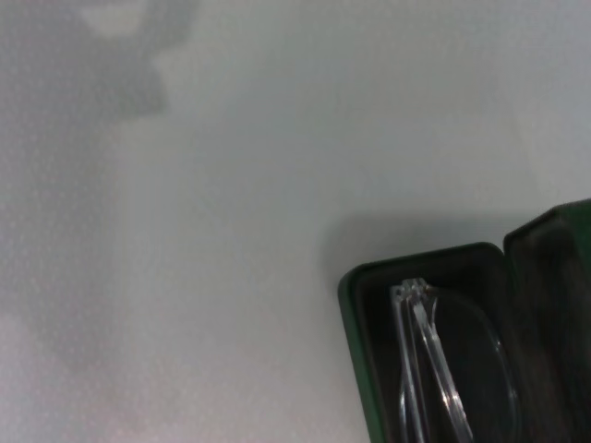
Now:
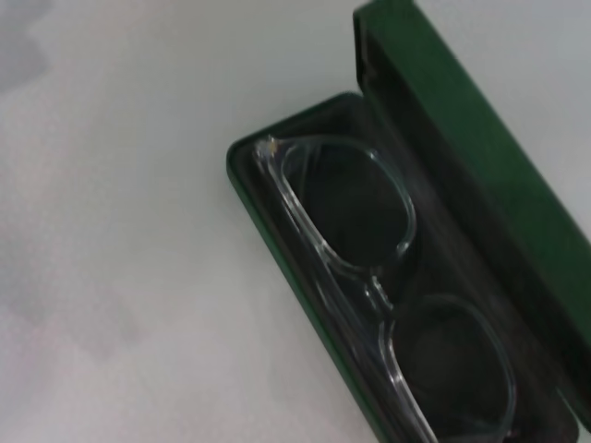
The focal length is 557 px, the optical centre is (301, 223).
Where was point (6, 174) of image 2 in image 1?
[118, 226]
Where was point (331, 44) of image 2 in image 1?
[476, 178]
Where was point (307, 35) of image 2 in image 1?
[455, 161]
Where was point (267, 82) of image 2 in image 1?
[402, 200]
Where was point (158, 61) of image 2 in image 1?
[300, 147]
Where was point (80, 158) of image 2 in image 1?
[197, 229]
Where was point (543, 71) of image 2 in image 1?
out of view
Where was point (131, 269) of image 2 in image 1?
[216, 367]
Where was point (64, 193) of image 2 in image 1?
[171, 263]
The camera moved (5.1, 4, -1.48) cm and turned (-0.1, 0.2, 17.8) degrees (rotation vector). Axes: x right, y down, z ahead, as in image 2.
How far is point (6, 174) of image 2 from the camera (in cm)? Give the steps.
In image 1: (118, 226)
Lens distortion: small
Corrected for the turn = (118, 226) rotated by (0.1, -0.2, -17.8) degrees = (125, 281)
Shift in x = 125 - 6 = 119 px
Pixels from centre = 125 - 301 = -176 px
Depth = (focal length * move right - pixels from centre * move ahead) / shift = (557 * 5.1 - (-176) * (-1.48)) / 119 = (2840.7 - 260.48) / 119 = 2580.22 / 119 = 21.7 cm
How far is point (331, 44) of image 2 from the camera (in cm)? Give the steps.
In image 1: (476, 178)
Lens distortion: small
Corrected for the turn = (476, 178) rotated by (0.1, -0.2, -17.8) degrees = (452, 126)
Shift in x = 452 - 331 = 121 px
Pixels from centre = 452 - 301 = 151 px
Depth = (focal length * move right - pixels from centre * move ahead) / shift = (557 * 5.1 - 151 * (-1.48)) / 121 = (2840.7 - (-223.48)) / 121 = 3064.18 / 121 = 25.3 cm
